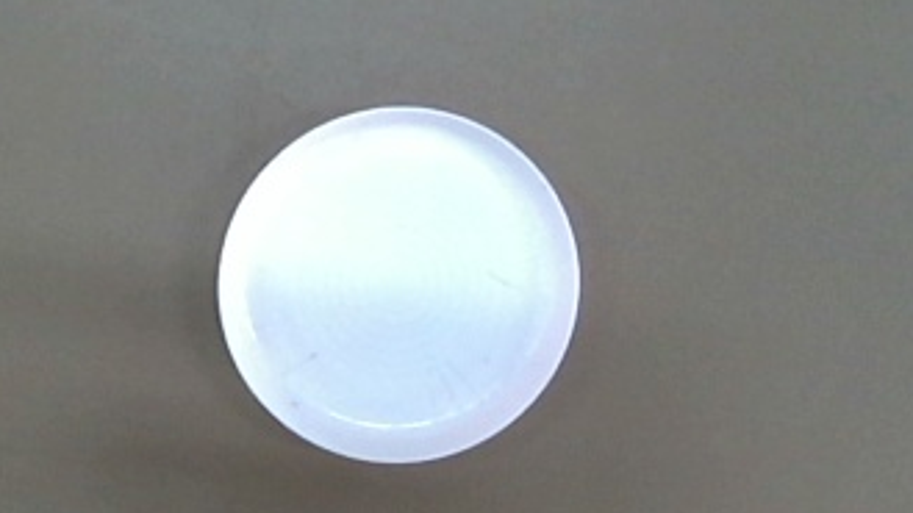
| the white plate width | 184 millimeters |
| measured depth of the white plate | 562 millimeters |
